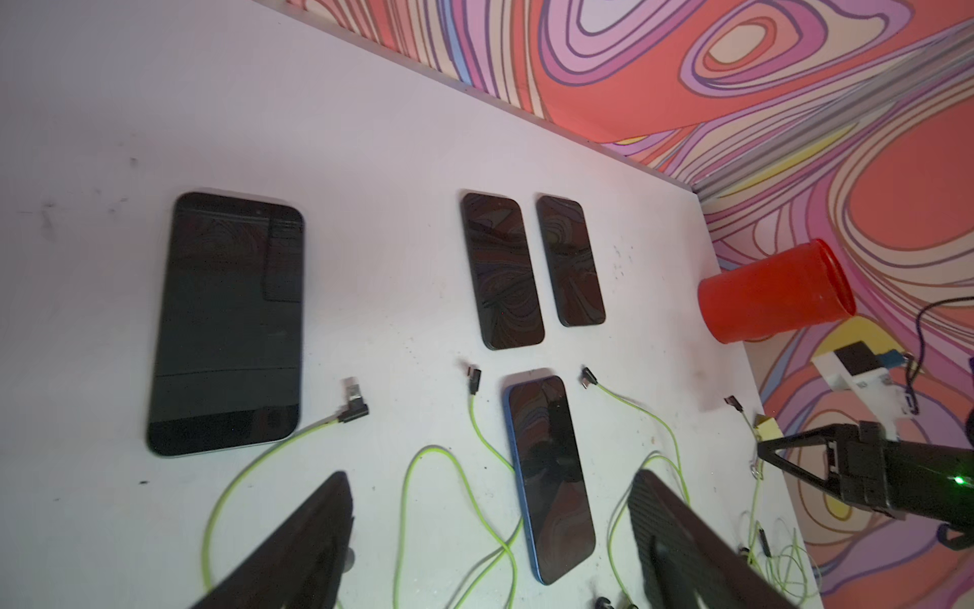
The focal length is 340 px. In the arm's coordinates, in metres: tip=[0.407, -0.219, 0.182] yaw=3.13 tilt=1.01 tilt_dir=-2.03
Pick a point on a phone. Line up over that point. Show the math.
Phone: at (224, 398)
Where the gripper would land: (344, 469)
Gap right in the picture ≈ -0.072 m
Gap up in the picture ≈ 0.036 m
Picture right, in the arm's axes = (cos(yaw), sin(yaw)) = (cos(3.13), sin(3.13)) = (-1.000, 0.012)
Picture up, in the arm's axes = (-sin(yaw), cos(yaw)) = (-0.012, -1.000)
Move = gap right × picture right + gap up × picture up = -0.072 × (-1.000, 0.012) + 0.036 × (-0.012, -1.000) = (0.072, -0.037) m
Target = tip + move = (0.407, -0.219) + (0.072, -0.037) = (0.479, -0.256) m
Length of the move = √(0.072² + (-0.037)²) = 0.081 m
Lined up to begin with (within 0.02 m)? 0.081 ≥ 0.02, so no
